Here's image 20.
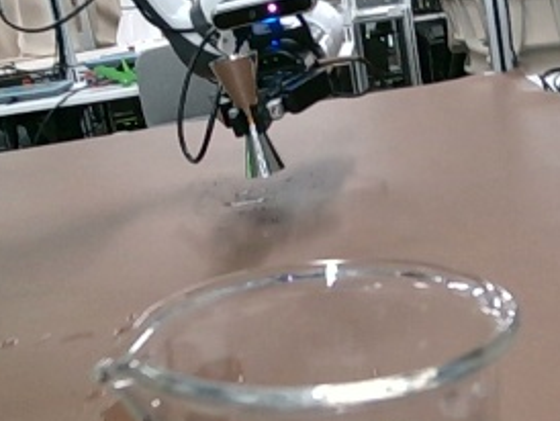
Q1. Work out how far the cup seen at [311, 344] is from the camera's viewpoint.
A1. 14.3 cm

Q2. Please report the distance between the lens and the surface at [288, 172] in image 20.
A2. 106.2 cm

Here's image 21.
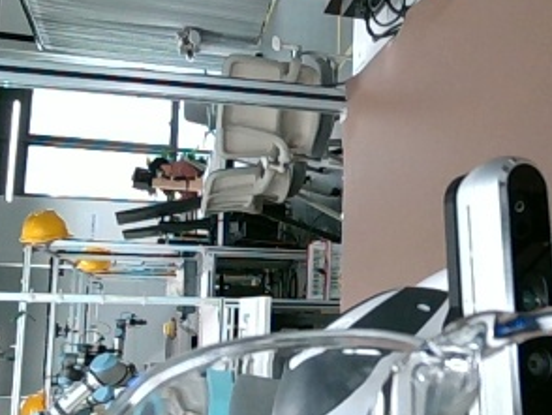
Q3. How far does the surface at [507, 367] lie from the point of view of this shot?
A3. 18.7 cm

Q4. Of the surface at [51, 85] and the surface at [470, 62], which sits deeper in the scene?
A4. the surface at [51, 85]

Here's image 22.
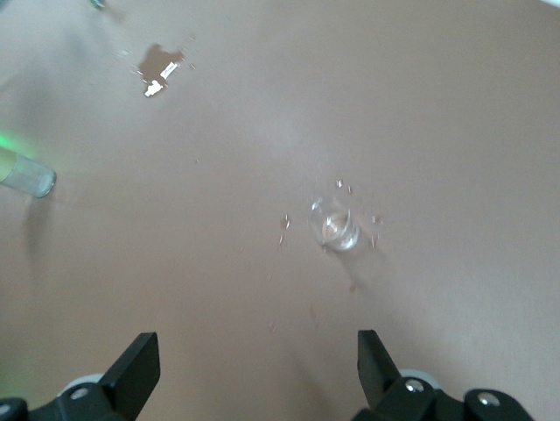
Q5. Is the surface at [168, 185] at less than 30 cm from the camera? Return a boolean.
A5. false

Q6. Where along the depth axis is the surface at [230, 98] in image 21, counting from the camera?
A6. 131.3 cm

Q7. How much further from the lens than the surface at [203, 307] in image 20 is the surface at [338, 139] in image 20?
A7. 107.5 cm

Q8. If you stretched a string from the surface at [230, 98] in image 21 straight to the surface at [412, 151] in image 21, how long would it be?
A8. 44.4 cm

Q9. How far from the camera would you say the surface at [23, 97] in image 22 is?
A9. 103.2 cm

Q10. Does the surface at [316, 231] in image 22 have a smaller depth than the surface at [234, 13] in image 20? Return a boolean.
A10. true

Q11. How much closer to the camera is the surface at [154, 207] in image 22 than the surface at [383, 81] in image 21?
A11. 52.6 cm

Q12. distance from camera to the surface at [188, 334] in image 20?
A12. 13.5 cm

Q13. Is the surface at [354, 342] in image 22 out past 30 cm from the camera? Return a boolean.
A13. true

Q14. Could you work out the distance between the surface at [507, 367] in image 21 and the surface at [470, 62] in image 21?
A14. 67.0 cm

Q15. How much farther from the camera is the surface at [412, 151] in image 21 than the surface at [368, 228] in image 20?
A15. 20.9 cm

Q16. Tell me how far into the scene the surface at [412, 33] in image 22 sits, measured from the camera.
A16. 48.2 cm

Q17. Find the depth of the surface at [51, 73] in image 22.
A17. 100.1 cm

